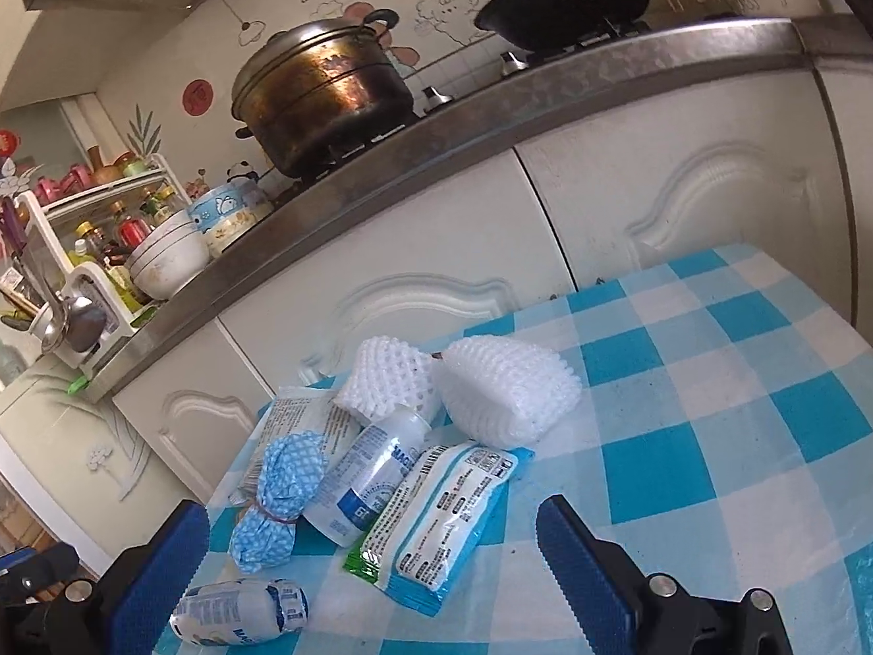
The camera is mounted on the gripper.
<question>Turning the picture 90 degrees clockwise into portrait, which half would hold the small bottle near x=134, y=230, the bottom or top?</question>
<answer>top</answer>
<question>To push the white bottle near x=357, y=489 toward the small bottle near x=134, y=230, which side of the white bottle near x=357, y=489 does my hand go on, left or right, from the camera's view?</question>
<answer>right</answer>
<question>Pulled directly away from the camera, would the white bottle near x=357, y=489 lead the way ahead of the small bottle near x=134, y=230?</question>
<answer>no</answer>
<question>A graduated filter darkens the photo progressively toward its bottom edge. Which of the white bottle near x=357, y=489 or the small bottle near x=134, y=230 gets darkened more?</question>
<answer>the white bottle</answer>
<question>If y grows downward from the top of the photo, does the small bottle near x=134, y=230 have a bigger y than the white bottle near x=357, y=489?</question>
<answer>no</answer>
